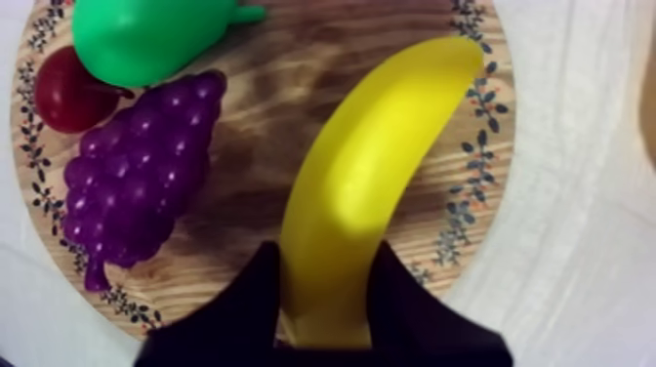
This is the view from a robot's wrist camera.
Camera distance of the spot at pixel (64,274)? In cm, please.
Around 20.0 cm.

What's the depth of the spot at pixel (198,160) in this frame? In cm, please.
Around 16.6 cm.

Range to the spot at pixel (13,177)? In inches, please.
Around 7.5 in.

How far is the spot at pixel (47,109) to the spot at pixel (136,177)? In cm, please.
Around 6.3 cm.

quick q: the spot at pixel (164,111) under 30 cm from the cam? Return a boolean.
True

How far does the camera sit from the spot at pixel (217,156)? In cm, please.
Around 19.4 cm.

